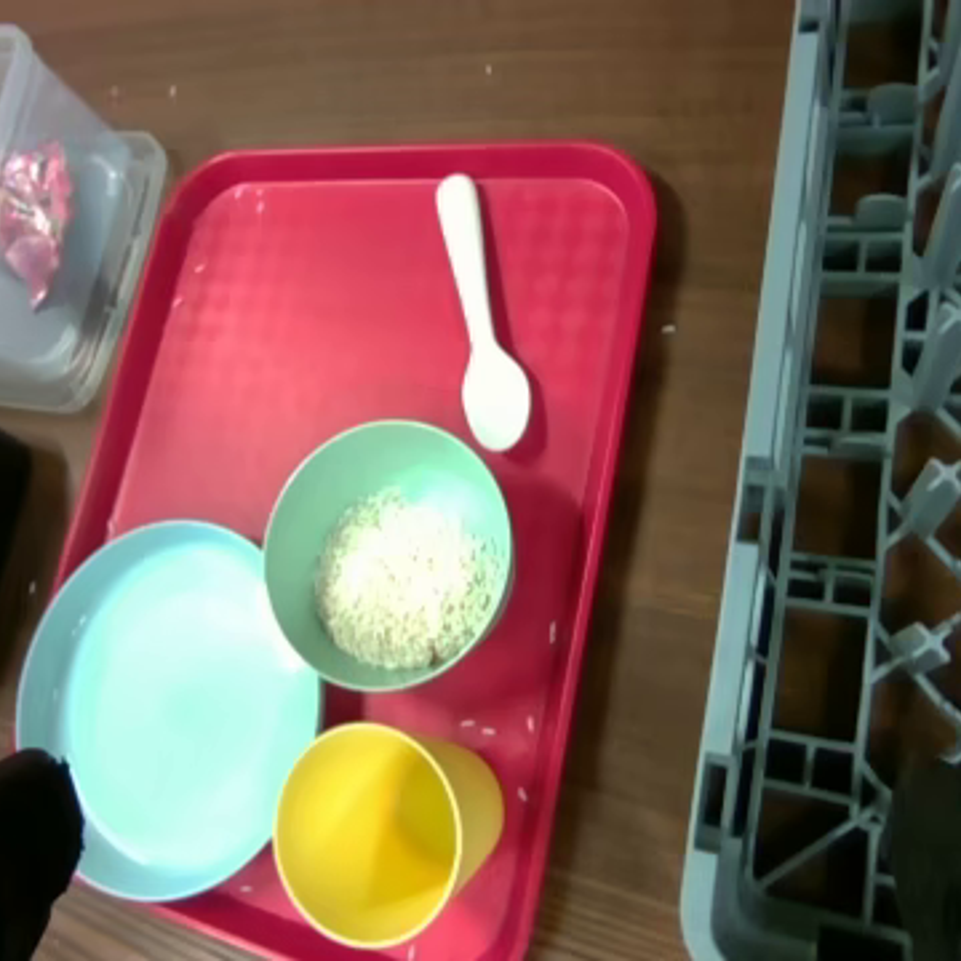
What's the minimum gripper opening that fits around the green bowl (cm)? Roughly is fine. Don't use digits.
eleven centimetres
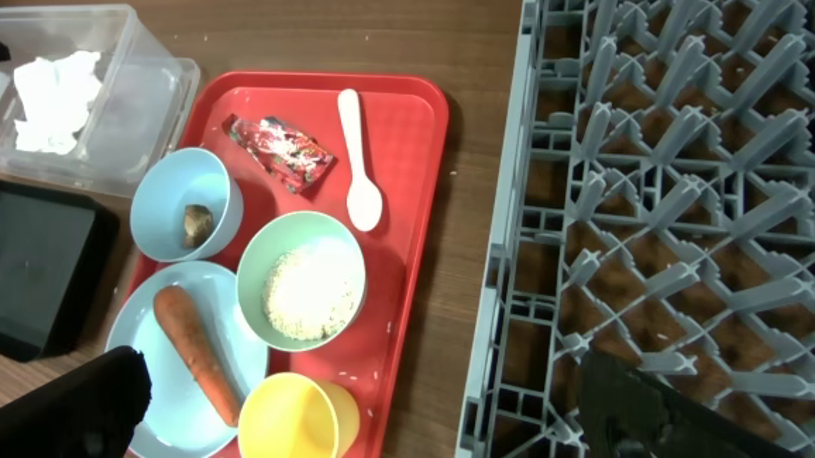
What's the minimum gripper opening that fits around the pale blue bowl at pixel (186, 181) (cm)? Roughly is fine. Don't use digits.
twelve centimetres
